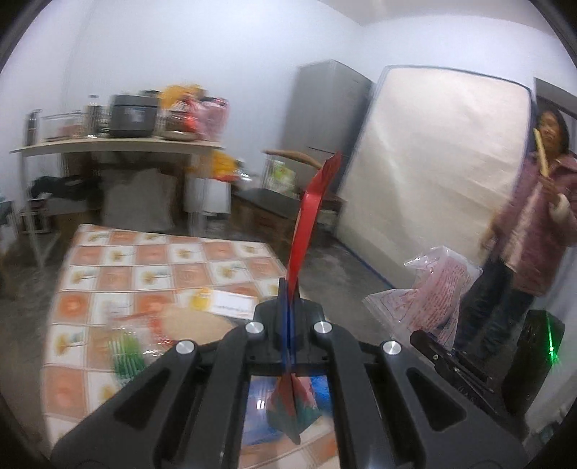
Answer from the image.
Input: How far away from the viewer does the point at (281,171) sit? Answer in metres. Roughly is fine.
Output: 2.10
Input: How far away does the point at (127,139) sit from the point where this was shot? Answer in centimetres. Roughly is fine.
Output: 70
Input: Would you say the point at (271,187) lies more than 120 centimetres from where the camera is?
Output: Yes
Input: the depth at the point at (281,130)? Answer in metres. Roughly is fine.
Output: 2.29
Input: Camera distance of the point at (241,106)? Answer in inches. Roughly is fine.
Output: 78
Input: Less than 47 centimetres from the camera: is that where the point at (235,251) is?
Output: No
